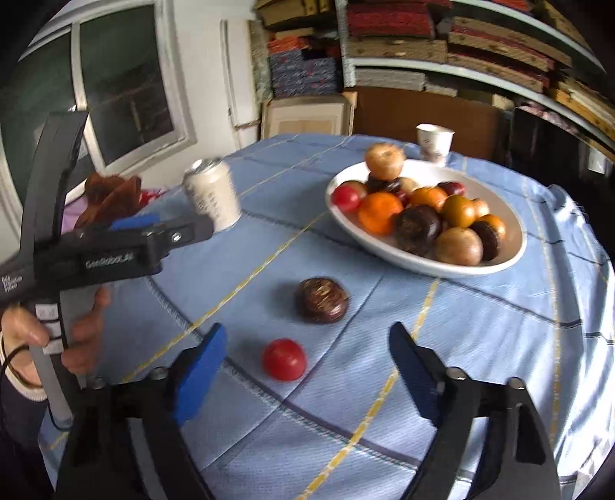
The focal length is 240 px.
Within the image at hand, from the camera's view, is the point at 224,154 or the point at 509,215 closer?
the point at 509,215

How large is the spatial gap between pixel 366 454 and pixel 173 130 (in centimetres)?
158.7

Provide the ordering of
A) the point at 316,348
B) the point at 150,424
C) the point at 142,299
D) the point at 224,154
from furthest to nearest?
the point at 224,154
the point at 142,299
the point at 316,348
the point at 150,424

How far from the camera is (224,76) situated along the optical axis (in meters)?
1.076

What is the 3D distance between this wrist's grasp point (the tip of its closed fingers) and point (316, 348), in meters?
0.048

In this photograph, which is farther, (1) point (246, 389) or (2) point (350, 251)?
(2) point (350, 251)

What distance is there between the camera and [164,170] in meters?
1.086

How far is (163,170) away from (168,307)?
1240mm

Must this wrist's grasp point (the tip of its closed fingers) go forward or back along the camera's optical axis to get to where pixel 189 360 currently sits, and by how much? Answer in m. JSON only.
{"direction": "back", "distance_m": 0.050}

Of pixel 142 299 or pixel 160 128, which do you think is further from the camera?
pixel 160 128

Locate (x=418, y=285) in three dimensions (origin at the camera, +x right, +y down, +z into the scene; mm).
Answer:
(101, 21, 202)

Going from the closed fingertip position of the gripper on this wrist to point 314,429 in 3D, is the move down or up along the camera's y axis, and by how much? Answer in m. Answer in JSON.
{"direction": "down", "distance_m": 0.070}

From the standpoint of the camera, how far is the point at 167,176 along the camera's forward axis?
1114 millimetres

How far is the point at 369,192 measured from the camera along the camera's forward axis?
25.3cm

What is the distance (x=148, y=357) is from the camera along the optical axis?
0.540ft

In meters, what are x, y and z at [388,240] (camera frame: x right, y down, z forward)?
(0.080, -0.021, 0.229)

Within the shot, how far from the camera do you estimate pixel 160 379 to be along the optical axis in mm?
65

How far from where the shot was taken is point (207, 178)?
0.247 meters

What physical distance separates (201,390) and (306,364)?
0.094 m

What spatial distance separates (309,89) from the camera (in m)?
1.261

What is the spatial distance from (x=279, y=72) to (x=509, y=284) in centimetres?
178.0

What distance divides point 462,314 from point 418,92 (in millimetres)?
1243

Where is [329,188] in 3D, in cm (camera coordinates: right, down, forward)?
(2.4, -9.0, 27.8)

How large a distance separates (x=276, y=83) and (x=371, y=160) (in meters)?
1.636

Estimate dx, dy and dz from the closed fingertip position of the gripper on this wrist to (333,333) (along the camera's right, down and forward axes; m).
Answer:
(0.018, 0.018, 0.047)

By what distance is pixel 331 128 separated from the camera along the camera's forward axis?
3.957ft

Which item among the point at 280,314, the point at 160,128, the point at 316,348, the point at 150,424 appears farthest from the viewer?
the point at 160,128
